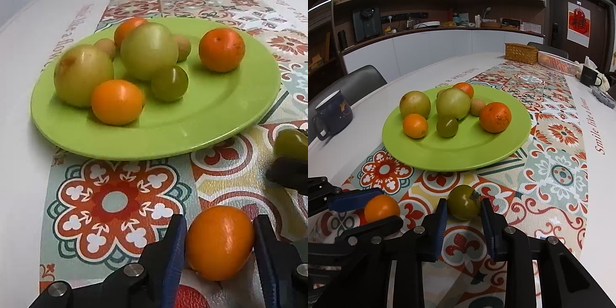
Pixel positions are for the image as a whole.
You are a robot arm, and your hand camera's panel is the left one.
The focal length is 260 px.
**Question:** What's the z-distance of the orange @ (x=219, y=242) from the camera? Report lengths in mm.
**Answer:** I'd say 101 millimetres.

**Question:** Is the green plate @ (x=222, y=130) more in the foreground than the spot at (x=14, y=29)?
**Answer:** Yes.

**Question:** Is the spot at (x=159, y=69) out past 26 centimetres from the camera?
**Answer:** No.

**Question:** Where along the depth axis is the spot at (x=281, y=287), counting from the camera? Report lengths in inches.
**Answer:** Roughly 2.6 inches.

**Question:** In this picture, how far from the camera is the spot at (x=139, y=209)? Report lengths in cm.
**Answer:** It's about 14.9 centimetres away.

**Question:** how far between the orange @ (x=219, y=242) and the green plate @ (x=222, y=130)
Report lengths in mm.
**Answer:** It comes to 74 millimetres.

